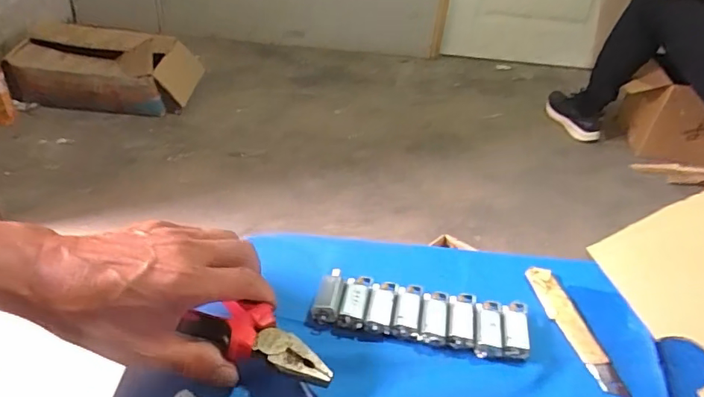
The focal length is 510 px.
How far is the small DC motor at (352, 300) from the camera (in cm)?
39.5
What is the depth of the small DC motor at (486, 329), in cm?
38.6
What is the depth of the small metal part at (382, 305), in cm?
39.5
